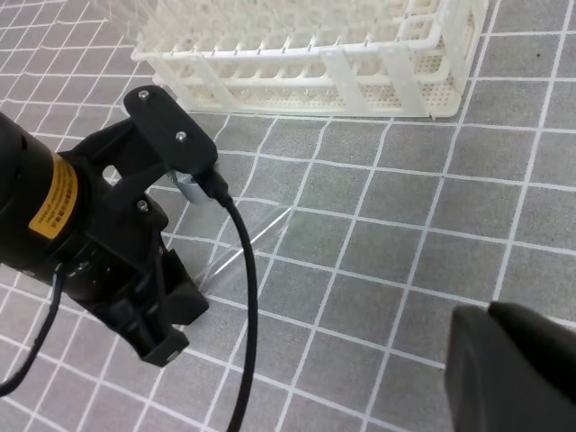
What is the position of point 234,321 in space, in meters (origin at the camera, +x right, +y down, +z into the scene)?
(-0.029, 0.060, 0.362)

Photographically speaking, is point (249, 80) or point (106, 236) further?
point (249, 80)

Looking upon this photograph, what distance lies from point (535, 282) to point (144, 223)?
20.8cm

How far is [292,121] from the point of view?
1.393 feet

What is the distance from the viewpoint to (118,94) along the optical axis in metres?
0.538

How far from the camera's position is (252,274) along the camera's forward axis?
36.6 cm

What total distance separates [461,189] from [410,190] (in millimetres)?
31

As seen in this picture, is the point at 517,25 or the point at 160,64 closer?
the point at 517,25

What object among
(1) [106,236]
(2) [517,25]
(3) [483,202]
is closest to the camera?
(1) [106,236]

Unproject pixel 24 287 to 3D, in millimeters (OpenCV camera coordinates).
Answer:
(-213, 47, 462)

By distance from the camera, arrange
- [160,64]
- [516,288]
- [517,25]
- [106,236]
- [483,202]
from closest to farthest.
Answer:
[106,236]
[516,288]
[483,202]
[517,25]
[160,64]

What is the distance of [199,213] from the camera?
0.420 meters

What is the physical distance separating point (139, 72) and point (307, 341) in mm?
340

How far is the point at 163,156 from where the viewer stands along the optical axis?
0.260 meters

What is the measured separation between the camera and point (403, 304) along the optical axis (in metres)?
0.317

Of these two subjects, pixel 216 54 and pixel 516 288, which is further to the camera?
pixel 216 54

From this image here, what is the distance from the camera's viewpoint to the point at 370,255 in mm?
341

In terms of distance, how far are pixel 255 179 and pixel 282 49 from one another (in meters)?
0.097

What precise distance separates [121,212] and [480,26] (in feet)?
0.903

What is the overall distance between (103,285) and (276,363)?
0.115m

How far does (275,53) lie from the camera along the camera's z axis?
36.7 centimetres

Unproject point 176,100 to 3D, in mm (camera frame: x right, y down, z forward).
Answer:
(-91, -118, 492)

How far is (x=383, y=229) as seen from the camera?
1.133 feet
